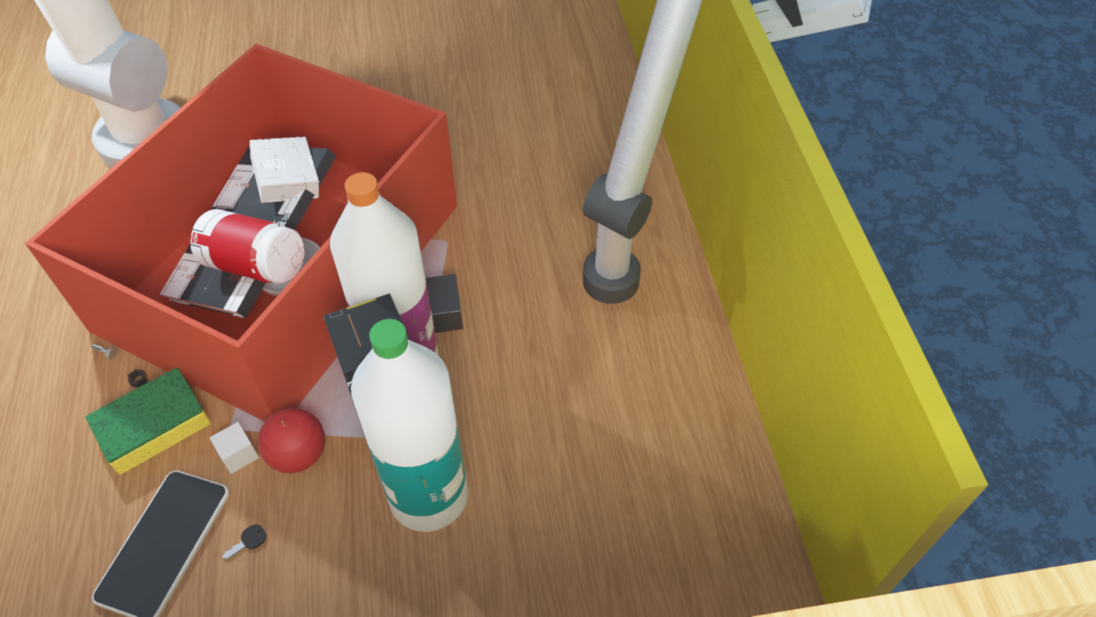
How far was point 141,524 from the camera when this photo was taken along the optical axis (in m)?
0.956

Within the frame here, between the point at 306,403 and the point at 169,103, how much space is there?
1.869 feet

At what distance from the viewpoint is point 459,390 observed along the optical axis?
106.6cm

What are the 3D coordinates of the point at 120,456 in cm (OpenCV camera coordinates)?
(-47.2, 16.4, 97.8)

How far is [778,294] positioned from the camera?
36.69 inches

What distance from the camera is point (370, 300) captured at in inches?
35.11

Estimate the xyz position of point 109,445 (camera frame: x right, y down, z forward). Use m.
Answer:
(-0.487, 0.152, 0.983)

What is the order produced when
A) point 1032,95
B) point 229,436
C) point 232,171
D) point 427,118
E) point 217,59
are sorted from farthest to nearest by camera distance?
point 1032,95
point 217,59
point 232,171
point 427,118
point 229,436

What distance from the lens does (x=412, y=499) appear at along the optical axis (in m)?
0.895

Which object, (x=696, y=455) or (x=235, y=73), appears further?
(x=235, y=73)

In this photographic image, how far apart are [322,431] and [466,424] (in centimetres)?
16.4

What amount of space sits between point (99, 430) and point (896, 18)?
9.167 feet

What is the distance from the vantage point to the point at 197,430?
103.0 cm

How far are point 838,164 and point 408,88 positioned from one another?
1.555 meters

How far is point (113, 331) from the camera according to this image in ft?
3.494

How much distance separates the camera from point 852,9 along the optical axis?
1.223 m

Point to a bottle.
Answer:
(411,428)
